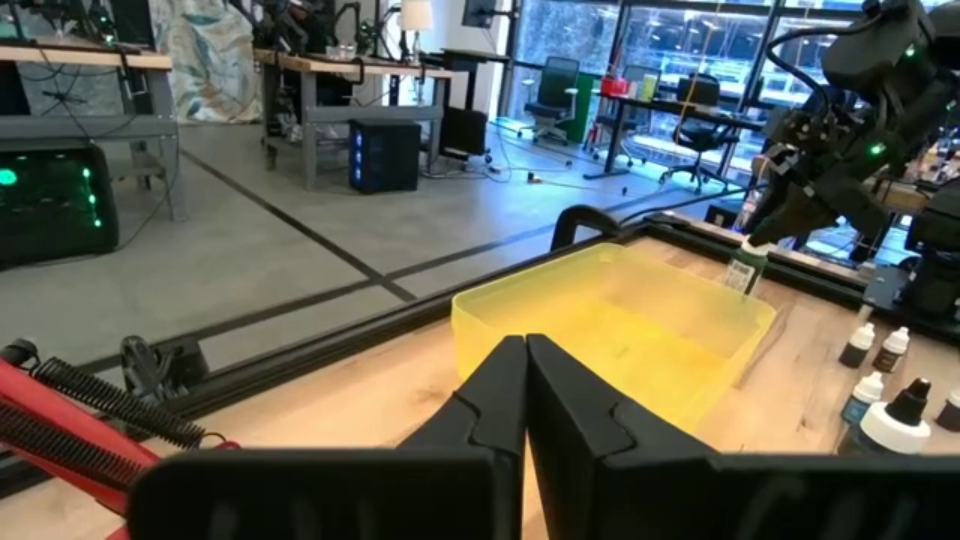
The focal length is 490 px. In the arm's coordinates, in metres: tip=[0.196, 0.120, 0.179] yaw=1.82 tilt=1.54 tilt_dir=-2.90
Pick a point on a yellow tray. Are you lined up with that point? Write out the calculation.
Yellow tray: at (665, 332)
Spot straight below the gripper: below the picture
Offset right in the picture ≈ 0.209 m
Offset up in the picture ≈ 0.362 m
Picture right, in the arm's axes = (cos(yaw), sin(yaw)) = (cos(1.82), sin(1.82)) = (-0.247, 0.969)
Picture up, in the arm's axes = (-sin(yaw), cos(yaw)) = (-0.969, -0.247)
Move = offset right × picture right + offset up × picture up = 0.209 × (-0.247, 0.969) + 0.362 × (-0.969, -0.247) = (-0.402, 0.113) m
Target = tip + move = (0.196, 0.120) + (-0.402, 0.113) = (-0.206, 0.233) m
Distance to move = √((-0.402)² + 0.113²) = 0.418 m
Lined up (within 0.02 m)? 0.418 ≥ 0.02, so no
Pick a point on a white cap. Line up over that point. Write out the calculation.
White cap: at (867, 390)
Spot straight below the gripper: below the picture
Offset right in the picture ≈ 0.335 m
Offset up in the picture ≈ 0.244 m
Picture right, in the arm's axes = (cos(yaw), sin(yaw)) = (cos(1.82), sin(1.82)) = (-0.247, 0.969)
Picture up, in the arm's axes = (-sin(yaw), cos(yaw)) = (-0.969, -0.247)
Move = offset right × picture right + offset up × picture up = 0.335 × (-0.247, 0.969) + 0.244 × (-0.969, -0.247) = (-0.319, 0.264) m
Target = tip + move = (0.196, 0.120) + (-0.319, 0.264) = (-0.123, 0.384) m
Distance to move = √((-0.319)² + 0.264²) = 0.414 m
Lined up to begin with (within 0.02 m)? 0.414 ≥ 0.02, so no
